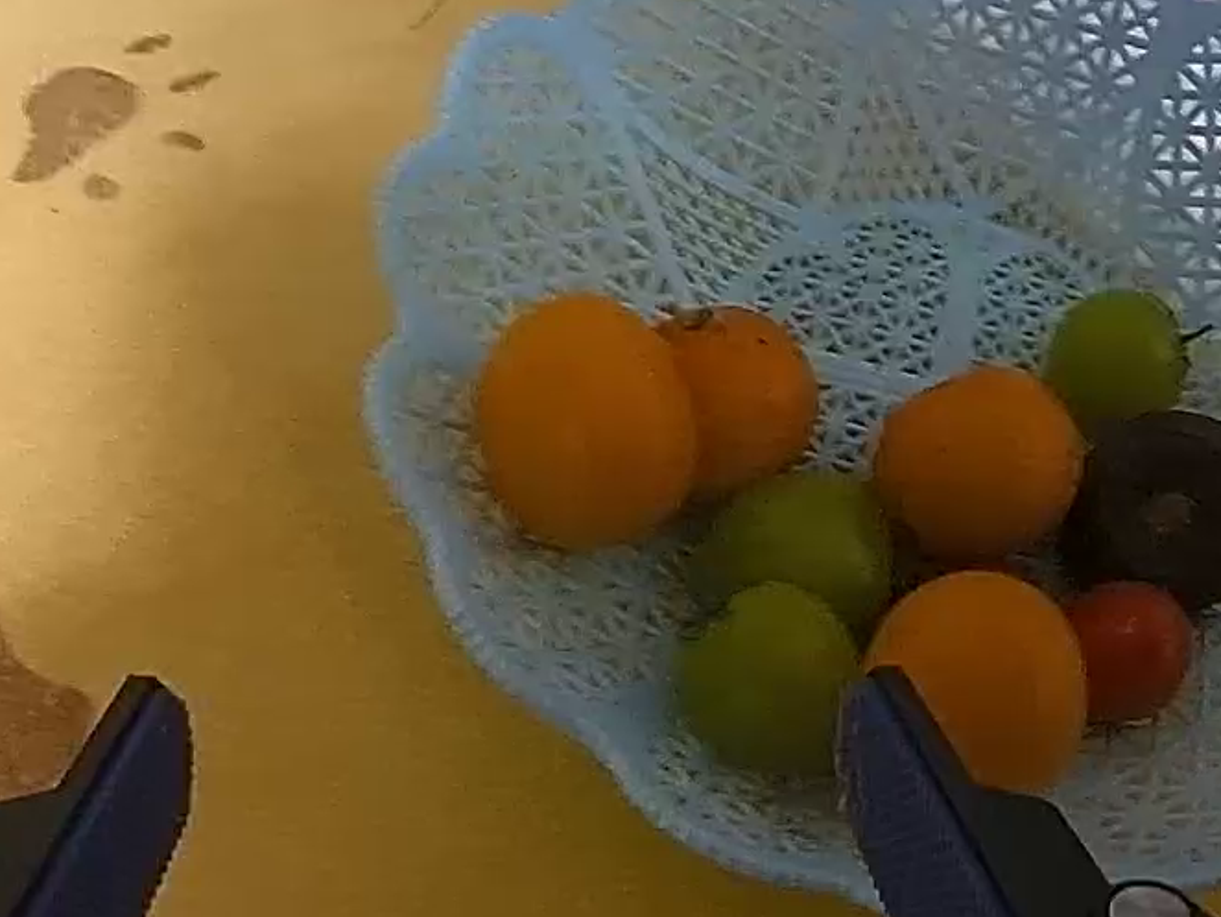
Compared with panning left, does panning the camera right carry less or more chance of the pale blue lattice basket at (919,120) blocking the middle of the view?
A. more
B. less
A

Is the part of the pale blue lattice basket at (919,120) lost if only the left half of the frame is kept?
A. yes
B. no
A

